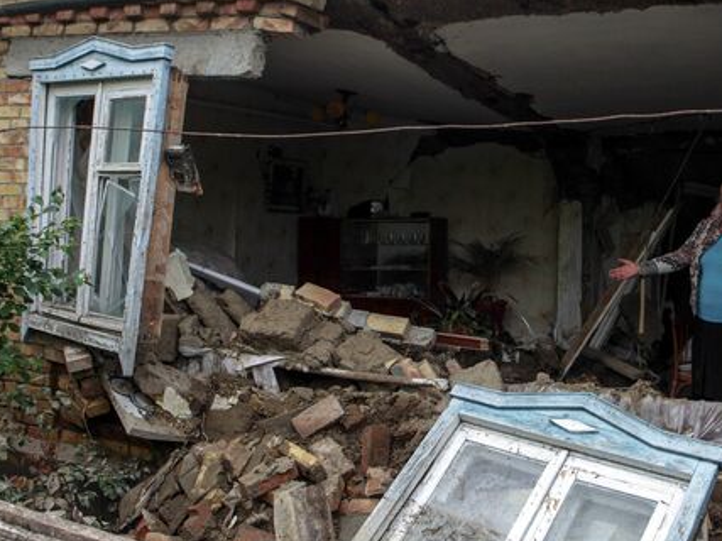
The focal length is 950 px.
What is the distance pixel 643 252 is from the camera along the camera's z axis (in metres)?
8.04

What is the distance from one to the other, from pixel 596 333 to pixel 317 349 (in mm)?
3169

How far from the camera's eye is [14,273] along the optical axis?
4935mm

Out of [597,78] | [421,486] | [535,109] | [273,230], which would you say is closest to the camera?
[421,486]

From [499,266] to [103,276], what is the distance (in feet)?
15.0

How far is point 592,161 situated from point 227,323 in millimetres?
4448

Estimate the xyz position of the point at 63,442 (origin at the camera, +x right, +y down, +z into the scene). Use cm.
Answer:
(-190, 111, 635)

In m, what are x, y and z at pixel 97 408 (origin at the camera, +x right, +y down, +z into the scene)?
(-1.62, 0.86, 6.08)

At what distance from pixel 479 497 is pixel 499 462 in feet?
0.76

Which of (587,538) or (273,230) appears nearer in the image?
(587,538)

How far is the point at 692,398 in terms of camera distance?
6.01 meters

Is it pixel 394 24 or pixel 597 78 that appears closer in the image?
pixel 394 24

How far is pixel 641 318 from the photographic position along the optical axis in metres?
7.84

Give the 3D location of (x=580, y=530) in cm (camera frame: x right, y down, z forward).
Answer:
(92, 110, 388)

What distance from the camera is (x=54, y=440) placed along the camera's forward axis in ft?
20.9

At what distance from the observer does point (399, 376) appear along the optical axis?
19.3 ft

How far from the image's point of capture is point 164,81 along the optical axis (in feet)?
18.7

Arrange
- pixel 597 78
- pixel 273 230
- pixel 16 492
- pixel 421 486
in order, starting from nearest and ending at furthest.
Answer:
pixel 421 486 → pixel 16 492 → pixel 597 78 → pixel 273 230

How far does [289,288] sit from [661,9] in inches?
126

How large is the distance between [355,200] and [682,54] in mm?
4728

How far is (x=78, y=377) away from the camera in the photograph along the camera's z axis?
6.16 metres

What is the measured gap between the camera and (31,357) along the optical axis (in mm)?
5812

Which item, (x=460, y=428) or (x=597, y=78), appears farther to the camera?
(x=597, y=78)
